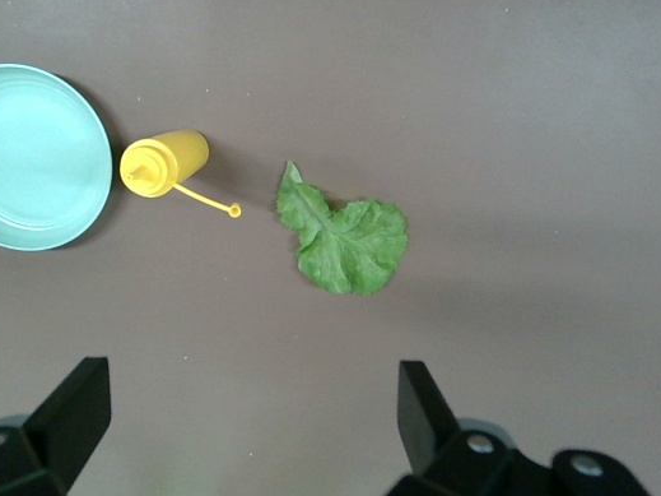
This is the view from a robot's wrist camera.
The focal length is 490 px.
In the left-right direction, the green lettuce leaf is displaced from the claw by 8.1 cm to the right.
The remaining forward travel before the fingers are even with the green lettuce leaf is 37.4 cm.
